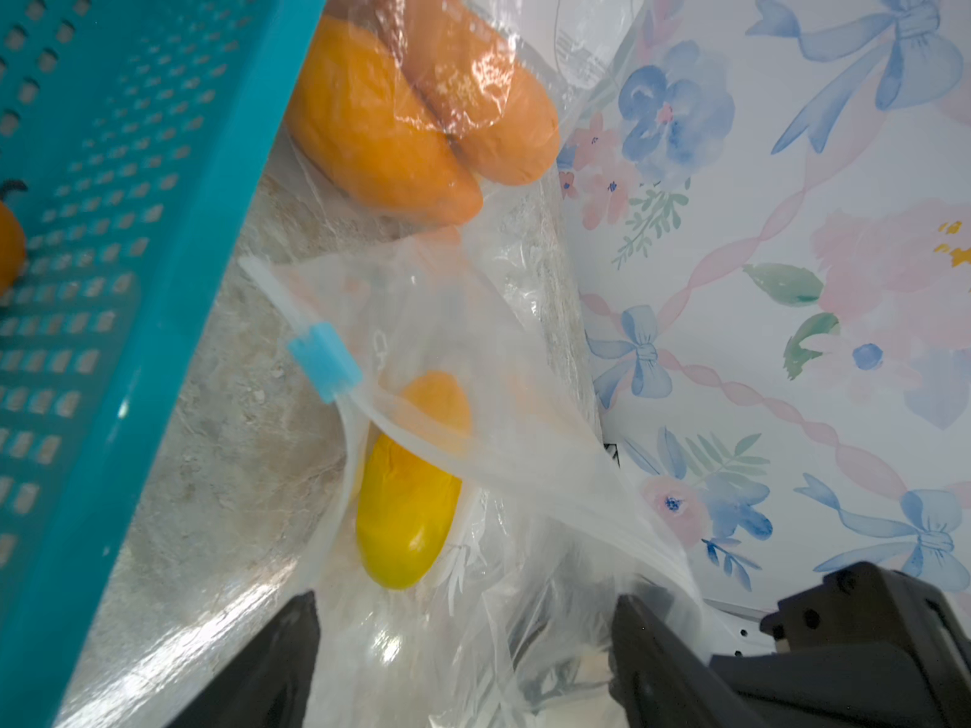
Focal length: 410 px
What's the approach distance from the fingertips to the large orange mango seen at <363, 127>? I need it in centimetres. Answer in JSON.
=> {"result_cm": 17.7}
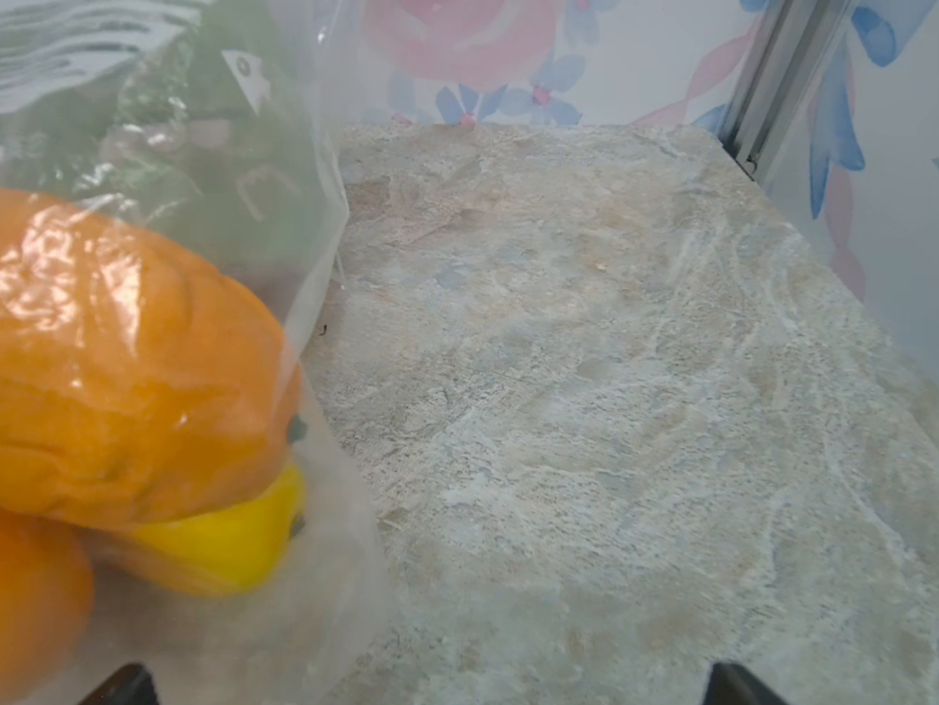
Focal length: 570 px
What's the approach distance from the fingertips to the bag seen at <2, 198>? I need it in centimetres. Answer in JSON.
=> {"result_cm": 4.8}
